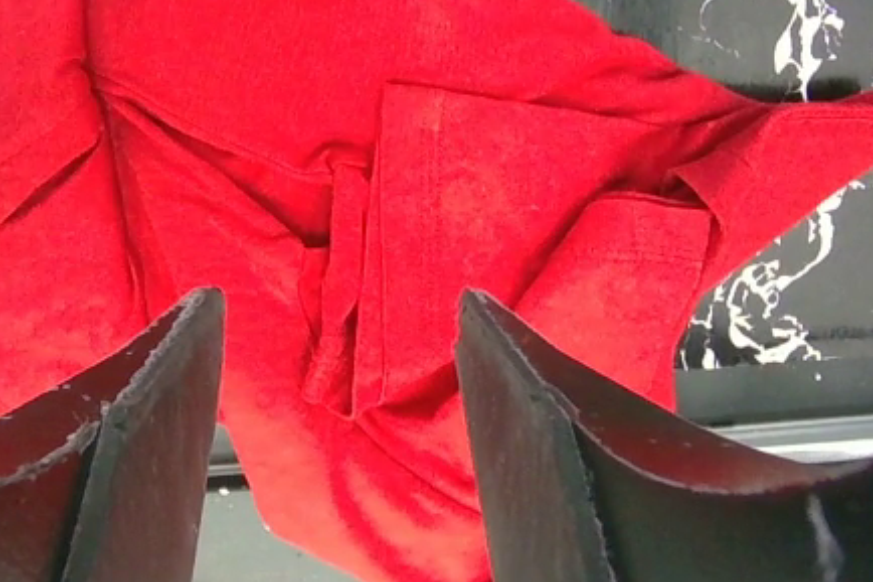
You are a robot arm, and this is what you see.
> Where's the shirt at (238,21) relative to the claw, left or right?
Left, no doubt.
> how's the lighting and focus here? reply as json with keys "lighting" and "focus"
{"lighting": "bright enough to see clearly", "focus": "a bit soft but details are readable"}
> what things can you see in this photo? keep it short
a crumpled red garment, two dark gripper fingers, a black surface with white squiggly marks
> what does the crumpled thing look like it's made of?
soft knit fabric, maybe cotton
